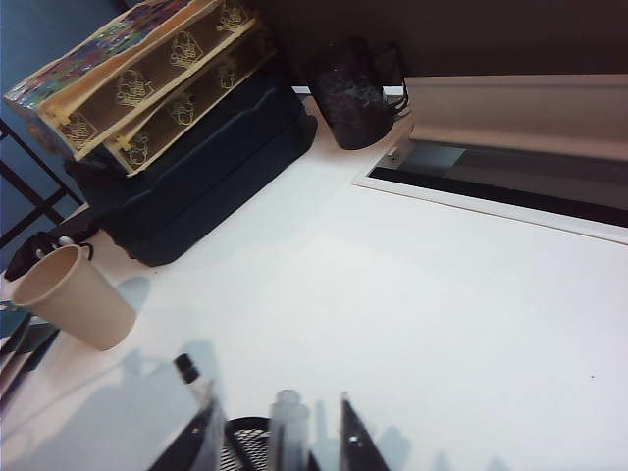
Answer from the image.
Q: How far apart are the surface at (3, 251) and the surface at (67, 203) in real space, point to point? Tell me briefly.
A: It's about 43cm.
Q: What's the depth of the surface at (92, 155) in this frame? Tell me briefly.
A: Roughly 54cm.
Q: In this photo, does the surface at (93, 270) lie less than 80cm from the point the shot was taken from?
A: Yes
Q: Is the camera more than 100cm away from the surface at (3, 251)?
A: Yes
